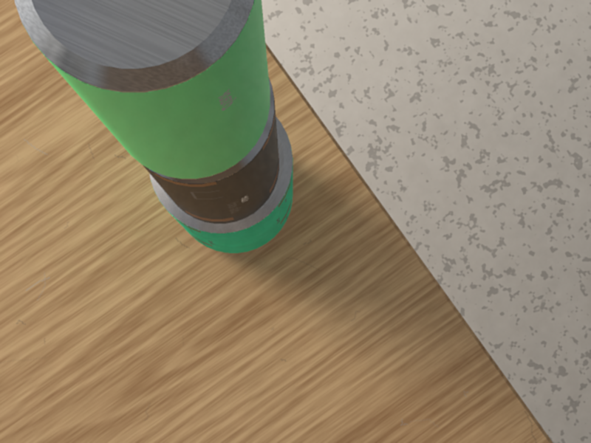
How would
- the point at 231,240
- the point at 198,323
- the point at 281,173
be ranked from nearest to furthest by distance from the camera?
1. the point at 281,173
2. the point at 231,240
3. the point at 198,323

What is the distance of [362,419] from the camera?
60.7cm

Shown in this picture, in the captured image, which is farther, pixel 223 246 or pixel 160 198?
pixel 223 246

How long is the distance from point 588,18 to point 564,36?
3.6 centimetres

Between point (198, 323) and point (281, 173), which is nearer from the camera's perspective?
point (281, 173)

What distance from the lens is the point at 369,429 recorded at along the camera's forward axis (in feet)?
1.991

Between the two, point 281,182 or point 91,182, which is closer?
point 281,182

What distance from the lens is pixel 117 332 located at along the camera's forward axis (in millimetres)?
612

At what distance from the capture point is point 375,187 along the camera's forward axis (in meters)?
1.293

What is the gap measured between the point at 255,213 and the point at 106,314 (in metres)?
0.155

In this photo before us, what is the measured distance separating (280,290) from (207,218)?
0.488 ft

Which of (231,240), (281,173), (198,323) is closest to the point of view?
(281,173)

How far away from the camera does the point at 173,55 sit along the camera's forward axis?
231mm

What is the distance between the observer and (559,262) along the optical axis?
1.284m

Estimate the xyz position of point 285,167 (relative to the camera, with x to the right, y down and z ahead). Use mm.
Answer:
(-5, -24, 500)

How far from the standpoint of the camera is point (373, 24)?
1314mm

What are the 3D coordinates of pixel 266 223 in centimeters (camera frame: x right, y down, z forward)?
(-1.4, 0.1, 52.4)

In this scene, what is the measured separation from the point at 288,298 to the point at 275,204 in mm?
125

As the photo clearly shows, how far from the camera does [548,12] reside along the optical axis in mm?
1316

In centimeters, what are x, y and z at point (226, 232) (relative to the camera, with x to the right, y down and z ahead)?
(-3.1, 0.5, 50.0)

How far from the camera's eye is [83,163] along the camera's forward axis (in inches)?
24.51

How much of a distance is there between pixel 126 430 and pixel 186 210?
0.613ft
